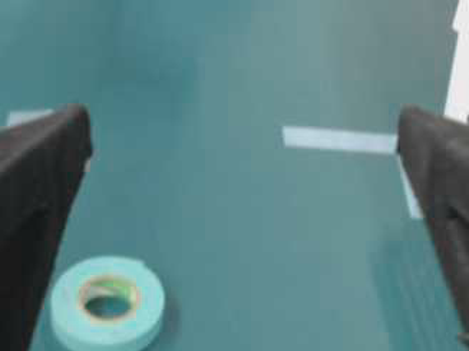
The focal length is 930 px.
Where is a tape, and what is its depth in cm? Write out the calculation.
Position in the image: (108, 298)
Opposite edges: (50, 308), (162, 308)
Size in the image = 162 - 50 = 112 px
Actual size ≈ 5.2 cm
Distance from the camera = focal length · actual size / size in the image = 930 · 5.2 / 112 = 43.2 cm
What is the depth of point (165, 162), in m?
0.539
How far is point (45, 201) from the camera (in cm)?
13.1
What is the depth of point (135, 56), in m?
0.624
